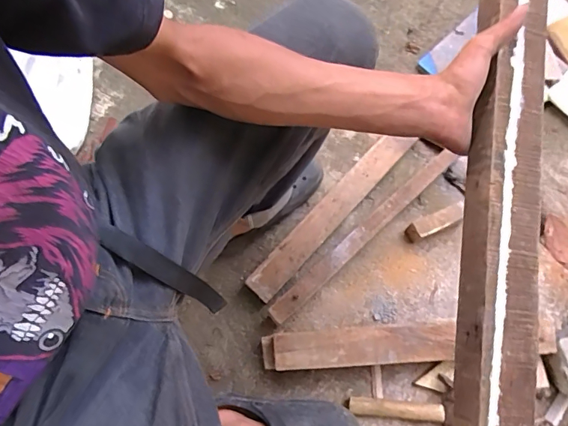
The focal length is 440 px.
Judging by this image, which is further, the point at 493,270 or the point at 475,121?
the point at 475,121

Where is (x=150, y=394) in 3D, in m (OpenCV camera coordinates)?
(-0.139, 0.190, 0.460)

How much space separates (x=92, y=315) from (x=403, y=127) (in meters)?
0.342

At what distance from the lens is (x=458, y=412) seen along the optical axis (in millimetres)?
381

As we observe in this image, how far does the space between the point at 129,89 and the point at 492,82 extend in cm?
79.2

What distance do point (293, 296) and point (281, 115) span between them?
1.511 ft

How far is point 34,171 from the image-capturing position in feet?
0.982

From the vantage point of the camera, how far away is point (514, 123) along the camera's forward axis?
0.417 m

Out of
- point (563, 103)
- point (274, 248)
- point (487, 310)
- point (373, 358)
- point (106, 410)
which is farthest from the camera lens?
point (563, 103)

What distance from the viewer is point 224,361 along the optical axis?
2.752 ft

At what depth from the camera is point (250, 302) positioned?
2.826 ft

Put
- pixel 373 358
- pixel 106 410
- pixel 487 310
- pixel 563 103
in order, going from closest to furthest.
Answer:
1. pixel 487 310
2. pixel 106 410
3. pixel 373 358
4. pixel 563 103

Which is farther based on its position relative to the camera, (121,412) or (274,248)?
(274,248)

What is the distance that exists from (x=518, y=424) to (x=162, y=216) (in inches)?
15.31

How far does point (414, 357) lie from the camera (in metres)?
0.765

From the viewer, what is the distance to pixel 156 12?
34.2 cm

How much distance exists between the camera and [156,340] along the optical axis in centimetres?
47.8

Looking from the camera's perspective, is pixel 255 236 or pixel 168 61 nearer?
pixel 168 61

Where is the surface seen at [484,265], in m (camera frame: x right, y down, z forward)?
(0.177, 0.046, 0.389)

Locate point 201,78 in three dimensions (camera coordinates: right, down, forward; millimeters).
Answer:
(-77, -126, 414)

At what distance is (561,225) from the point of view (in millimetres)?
938

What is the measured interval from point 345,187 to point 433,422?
467 millimetres

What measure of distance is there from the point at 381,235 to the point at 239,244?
0.292 meters
